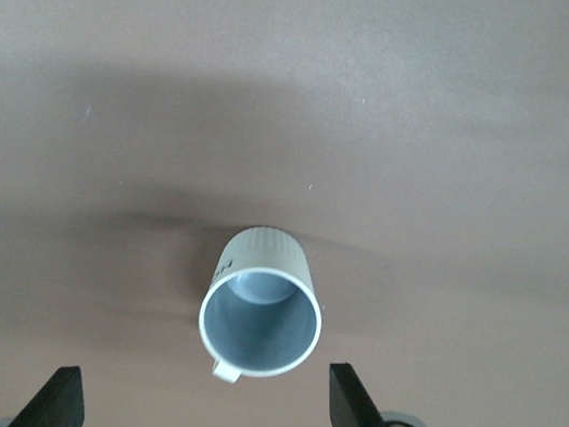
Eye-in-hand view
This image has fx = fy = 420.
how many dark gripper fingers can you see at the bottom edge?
there are two dark gripper fingers.
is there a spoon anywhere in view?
no, there isn't
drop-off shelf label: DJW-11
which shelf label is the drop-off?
DJW-11
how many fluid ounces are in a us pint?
there are 16 us fluid ounces in a us pint.
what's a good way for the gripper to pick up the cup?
close the fingers gently around the outside of its body and lift slowly so it doesn't slip.
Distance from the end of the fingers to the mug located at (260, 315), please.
20.7 cm
